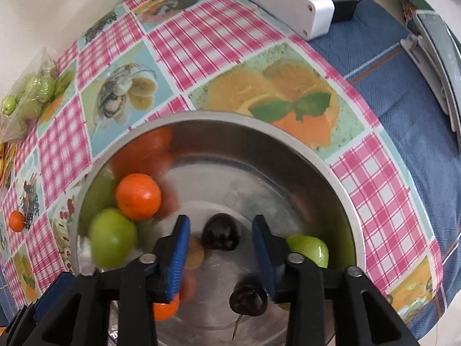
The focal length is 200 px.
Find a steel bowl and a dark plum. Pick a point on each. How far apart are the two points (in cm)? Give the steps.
Steel bowl: at (212, 163), depth: about 15.4 cm
Dark plum: at (221, 234), depth: about 12.6 cm
Offset in the image plane: about 4.7 cm
Depth offset = 15.4 - 12.6 = 2.8 cm
Distance = sqrt(offset in the image plane^2 + depth offset^2) = sqrt(4.7^2 + 2.8^2) = 5.5 cm
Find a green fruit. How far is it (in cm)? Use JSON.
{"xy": [111, 233], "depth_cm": 13.5}
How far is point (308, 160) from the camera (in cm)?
11.1
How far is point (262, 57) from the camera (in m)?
0.167
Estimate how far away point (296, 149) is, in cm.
11.4
